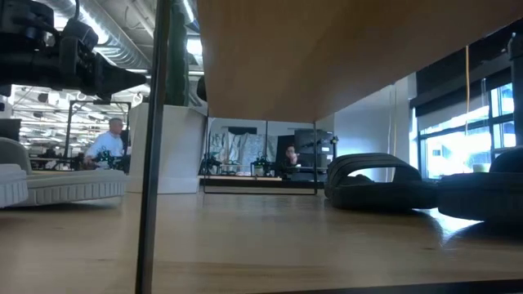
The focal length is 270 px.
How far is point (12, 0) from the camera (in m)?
0.41
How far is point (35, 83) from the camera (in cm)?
42.4
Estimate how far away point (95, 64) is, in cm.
42.1
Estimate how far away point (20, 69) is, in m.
0.40
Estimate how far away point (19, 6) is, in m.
0.41
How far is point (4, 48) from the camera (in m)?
0.40
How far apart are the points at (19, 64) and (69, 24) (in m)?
0.10
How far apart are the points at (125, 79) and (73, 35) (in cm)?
9.9
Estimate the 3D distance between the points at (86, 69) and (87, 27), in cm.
7.5
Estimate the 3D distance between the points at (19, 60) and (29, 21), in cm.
6.6
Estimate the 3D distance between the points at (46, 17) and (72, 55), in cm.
15.2
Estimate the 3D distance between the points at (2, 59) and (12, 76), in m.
0.03
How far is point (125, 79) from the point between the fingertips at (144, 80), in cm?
3.1
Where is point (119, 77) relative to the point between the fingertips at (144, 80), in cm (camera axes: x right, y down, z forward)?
-3.1, 0.0, -2.3
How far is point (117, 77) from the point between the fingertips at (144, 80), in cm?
4.2
